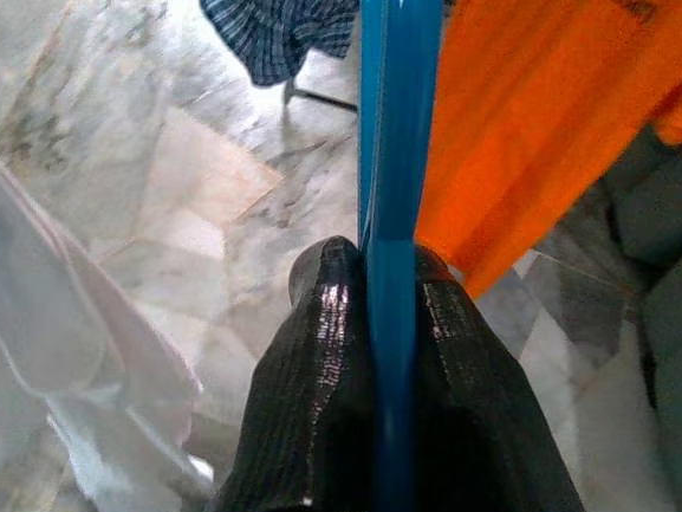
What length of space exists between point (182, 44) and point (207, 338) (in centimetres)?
83.3

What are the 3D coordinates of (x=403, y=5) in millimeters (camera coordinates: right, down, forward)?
(8, -31, 59)

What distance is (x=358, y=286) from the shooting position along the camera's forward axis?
76 mm

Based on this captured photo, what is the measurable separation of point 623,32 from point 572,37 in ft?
0.192

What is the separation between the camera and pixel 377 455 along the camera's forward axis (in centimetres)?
6.4

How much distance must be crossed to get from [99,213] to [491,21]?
0.745 meters

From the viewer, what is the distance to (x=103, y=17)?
1222mm

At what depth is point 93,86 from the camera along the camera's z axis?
1.067 meters

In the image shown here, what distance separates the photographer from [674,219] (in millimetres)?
965

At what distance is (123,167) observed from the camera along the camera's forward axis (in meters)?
0.961

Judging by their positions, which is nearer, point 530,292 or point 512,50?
point 512,50

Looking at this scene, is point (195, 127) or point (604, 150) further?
point (195, 127)

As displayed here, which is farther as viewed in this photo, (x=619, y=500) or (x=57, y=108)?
(x=57, y=108)

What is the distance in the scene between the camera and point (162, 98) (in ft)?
3.601

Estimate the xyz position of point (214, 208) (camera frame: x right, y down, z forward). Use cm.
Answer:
(-25.4, -9.5, 95.7)

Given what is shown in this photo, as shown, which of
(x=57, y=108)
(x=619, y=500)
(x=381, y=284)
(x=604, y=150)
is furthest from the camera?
(x=57, y=108)

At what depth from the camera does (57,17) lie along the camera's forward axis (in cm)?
117.9

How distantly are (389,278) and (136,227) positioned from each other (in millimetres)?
917

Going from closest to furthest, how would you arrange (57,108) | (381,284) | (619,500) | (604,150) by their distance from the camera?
(381,284)
(604,150)
(619,500)
(57,108)

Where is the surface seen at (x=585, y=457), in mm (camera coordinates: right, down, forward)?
(429, 353, 848)

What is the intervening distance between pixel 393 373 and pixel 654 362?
3.509 ft

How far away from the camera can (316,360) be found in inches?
2.38

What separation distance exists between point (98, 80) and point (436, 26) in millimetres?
1228
